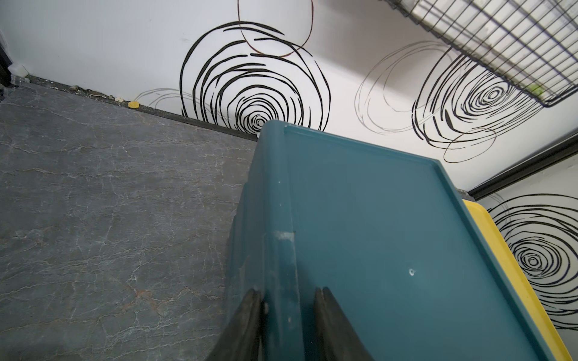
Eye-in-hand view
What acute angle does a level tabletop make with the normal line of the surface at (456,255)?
about 89 degrees
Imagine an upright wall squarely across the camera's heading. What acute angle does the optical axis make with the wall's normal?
about 50 degrees
